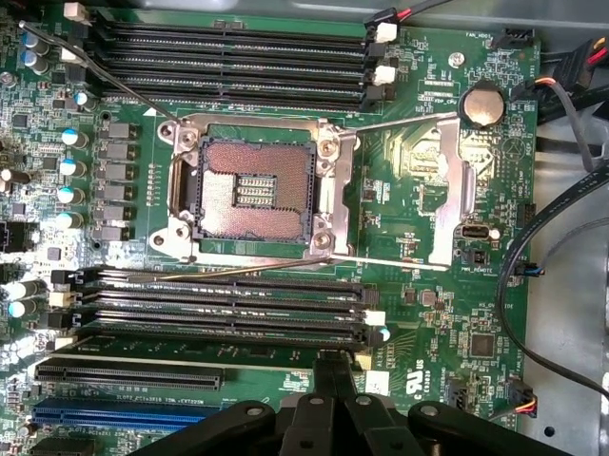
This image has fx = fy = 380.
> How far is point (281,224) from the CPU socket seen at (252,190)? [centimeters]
2.3 centimeters
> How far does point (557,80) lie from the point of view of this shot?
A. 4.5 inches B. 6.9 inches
B.
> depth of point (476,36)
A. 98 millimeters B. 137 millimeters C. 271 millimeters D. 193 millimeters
D.
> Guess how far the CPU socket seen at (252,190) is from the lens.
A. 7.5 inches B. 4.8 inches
A.
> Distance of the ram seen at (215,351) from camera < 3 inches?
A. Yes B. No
B.
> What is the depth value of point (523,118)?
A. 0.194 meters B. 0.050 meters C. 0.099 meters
A.
